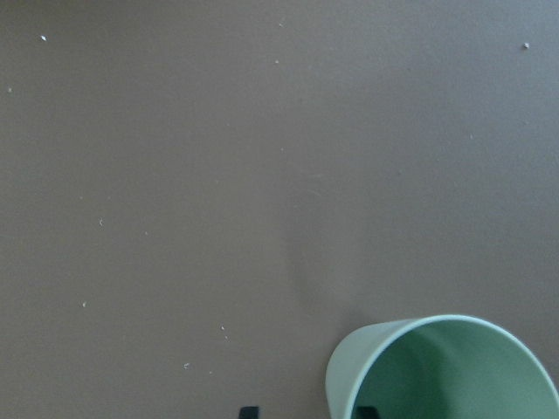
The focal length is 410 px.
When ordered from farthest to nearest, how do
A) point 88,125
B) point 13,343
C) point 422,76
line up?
point 422,76, point 88,125, point 13,343

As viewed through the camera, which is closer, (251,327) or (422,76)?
(251,327)

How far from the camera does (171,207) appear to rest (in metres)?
0.216

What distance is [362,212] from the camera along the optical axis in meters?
0.225

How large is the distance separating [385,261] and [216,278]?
0.301ft

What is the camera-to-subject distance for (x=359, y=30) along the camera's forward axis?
0.796 feet

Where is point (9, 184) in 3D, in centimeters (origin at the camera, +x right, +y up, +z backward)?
(-14.0, 1.4, -21.0)

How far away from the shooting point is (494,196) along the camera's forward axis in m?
0.234

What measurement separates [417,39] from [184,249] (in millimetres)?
184

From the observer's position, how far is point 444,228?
0.748ft

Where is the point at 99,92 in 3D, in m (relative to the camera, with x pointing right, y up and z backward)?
(-0.099, 0.066, -0.222)

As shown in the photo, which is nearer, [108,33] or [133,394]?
[133,394]

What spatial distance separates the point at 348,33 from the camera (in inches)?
9.52

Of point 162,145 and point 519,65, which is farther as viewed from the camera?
point 519,65

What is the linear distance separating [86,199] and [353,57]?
16.9 cm

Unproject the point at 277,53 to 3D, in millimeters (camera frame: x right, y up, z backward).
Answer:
(-2, 92, -235)

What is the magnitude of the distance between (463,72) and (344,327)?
0.547ft

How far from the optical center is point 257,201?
22.1 cm

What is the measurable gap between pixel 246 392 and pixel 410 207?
13.2 cm

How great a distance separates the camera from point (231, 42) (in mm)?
234

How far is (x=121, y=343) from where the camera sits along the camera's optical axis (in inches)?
7.99

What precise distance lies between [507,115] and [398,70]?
0.234ft

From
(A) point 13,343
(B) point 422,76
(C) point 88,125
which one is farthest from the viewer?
(B) point 422,76
